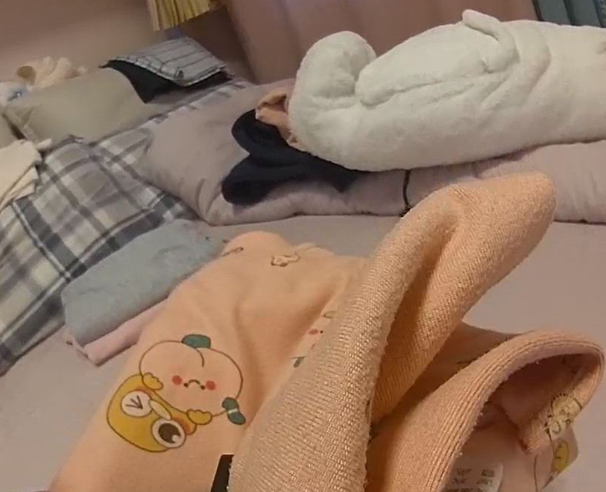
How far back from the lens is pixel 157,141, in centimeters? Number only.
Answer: 91.3
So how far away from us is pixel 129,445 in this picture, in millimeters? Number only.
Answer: 125
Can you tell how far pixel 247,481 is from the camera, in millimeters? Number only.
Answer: 71
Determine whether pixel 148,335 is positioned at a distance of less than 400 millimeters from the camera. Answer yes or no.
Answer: yes
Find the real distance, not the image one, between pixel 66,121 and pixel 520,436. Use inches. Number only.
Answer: 46.4
